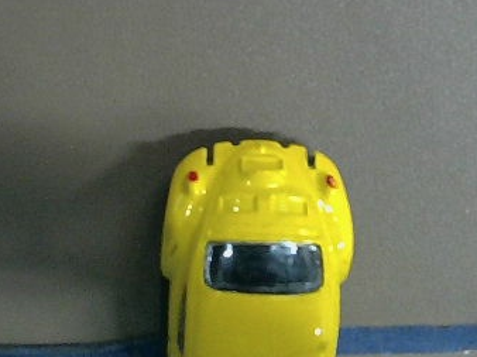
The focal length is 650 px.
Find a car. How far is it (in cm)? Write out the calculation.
Position in the image: (258, 234)
Opposite edges: (168, 313), (339, 320)
Size in pixels = √((339 - 168)² + (320 - 313)²) = 171 px
Actual size ≈ 4.0 cm
Distance = focal length · actual size / size in pixels = 650 · 4.0 / 171 = 15.2 cm
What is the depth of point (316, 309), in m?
0.14
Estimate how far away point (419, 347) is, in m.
0.19
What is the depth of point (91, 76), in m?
0.16
